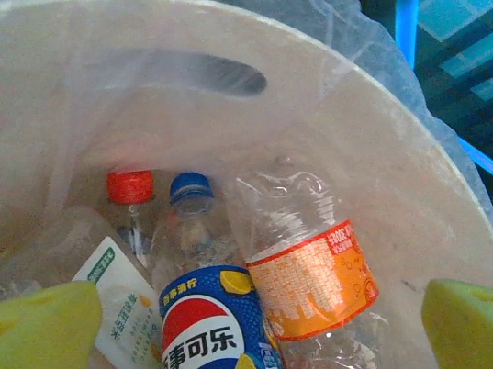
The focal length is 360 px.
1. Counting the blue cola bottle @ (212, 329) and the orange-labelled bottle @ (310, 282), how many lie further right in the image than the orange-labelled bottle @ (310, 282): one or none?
None
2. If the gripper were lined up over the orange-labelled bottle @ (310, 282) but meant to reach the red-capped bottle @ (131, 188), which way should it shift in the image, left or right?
Left
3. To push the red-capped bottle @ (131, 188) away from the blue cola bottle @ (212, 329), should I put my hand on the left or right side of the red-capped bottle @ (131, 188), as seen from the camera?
Right
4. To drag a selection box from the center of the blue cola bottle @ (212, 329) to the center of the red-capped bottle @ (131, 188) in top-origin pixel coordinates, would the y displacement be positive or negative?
Negative
